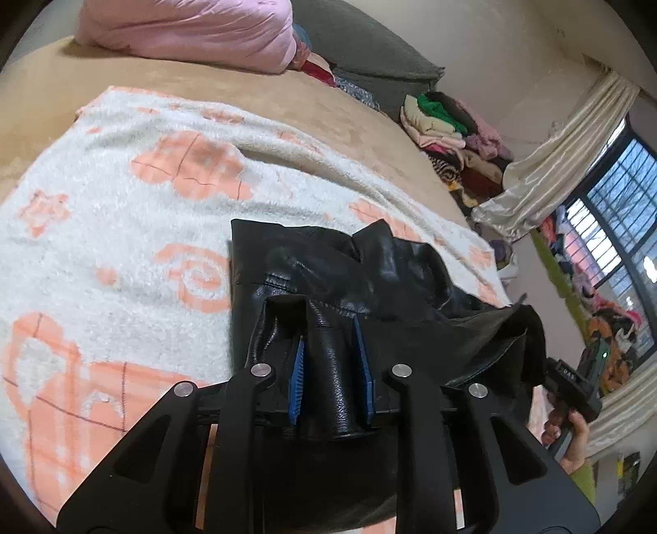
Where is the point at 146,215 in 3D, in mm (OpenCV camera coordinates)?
(-157, -40, 175)

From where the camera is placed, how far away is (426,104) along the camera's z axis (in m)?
1.359

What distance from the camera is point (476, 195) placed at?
62.54 inches

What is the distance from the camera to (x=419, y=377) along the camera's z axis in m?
0.071

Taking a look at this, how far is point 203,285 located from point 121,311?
0.068 meters

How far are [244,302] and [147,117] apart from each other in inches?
10.50

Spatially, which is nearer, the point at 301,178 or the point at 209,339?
the point at 209,339

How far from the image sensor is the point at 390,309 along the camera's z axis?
21.0 cm

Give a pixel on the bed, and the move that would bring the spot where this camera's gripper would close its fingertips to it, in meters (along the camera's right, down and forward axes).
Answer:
(288,111), offset (-0.096, -0.397, 0.398)

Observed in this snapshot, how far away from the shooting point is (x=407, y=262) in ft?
1.176

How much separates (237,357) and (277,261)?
0.073m

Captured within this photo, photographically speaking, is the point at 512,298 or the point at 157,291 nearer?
the point at 157,291

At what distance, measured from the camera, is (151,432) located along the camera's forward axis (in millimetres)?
44

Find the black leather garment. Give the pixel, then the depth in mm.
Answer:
(329,267), 196 mm

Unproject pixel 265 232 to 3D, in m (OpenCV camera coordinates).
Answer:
(-0.049, -0.023, 0.195)

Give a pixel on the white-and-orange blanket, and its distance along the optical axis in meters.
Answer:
(123,206), 0.165 meters

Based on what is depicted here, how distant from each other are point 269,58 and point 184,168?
0.726 meters

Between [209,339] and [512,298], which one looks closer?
[209,339]

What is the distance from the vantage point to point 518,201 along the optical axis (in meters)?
1.439

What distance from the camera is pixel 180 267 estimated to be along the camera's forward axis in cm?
17.2
